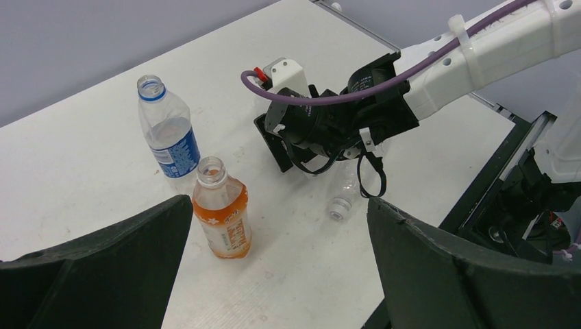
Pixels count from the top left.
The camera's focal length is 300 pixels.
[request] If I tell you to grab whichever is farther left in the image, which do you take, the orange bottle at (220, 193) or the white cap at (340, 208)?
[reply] the orange bottle
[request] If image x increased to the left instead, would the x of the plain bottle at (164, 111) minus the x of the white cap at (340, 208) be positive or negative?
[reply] positive
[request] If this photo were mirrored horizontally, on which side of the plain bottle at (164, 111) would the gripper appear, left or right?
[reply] left
